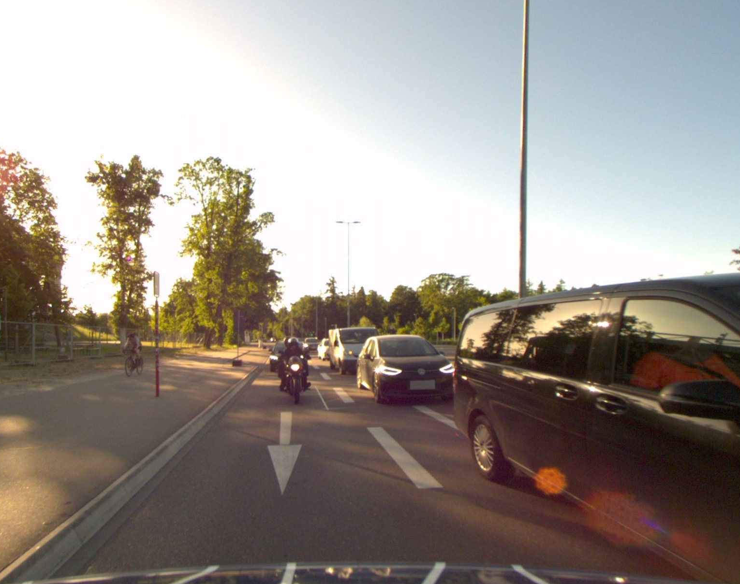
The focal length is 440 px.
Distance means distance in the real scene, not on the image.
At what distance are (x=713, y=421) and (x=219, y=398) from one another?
9.92m

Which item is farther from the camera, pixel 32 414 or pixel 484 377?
pixel 32 414

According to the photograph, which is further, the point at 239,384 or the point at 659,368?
the point at 239,384

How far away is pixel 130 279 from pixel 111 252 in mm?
4198

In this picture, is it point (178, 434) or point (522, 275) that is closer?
point (178, 434)

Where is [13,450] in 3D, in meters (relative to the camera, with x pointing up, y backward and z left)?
(-2.14, -5.06, 4.89)

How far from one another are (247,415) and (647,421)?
807 centimetres

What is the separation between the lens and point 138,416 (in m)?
7.88

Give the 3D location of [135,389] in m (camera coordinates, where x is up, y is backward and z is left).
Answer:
(-2.86, -11.94, 7.10)

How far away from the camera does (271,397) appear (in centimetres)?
1190

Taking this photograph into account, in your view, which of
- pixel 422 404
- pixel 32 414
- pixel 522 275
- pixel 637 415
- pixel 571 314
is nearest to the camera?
pixel 637 415

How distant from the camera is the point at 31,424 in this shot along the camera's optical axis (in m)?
6.61

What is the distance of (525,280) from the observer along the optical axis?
11.6 metres

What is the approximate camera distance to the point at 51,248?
38.1 metres

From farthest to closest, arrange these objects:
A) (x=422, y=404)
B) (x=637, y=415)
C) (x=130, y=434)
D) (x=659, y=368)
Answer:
1. (x=422, y=404)
2. (x=130, y=434)
3. (x=659, y=368)
4. (x=637, y=415)

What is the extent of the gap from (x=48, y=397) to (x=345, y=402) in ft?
24.7

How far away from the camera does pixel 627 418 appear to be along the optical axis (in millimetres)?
2903

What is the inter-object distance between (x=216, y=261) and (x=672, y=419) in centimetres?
4865

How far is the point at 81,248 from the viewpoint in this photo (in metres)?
39.3

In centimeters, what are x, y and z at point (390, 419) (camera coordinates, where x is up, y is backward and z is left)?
(-253, -872, -32)

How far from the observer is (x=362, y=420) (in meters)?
8.61

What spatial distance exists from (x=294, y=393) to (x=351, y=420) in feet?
7.16

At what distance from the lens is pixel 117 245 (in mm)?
39184
